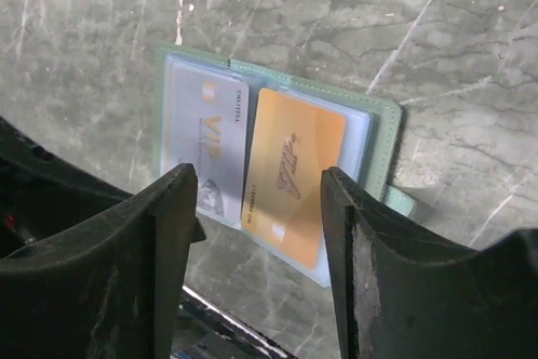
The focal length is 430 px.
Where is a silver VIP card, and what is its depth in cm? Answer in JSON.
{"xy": [205, 100], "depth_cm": 24.8}
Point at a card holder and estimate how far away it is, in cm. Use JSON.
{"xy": [386, 112], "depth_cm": 19.9}
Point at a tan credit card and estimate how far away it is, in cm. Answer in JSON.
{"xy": [299, 135], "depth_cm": 21.8}
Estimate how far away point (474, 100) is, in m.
0.177
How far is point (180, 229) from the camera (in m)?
0.124
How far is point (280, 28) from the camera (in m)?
0.223
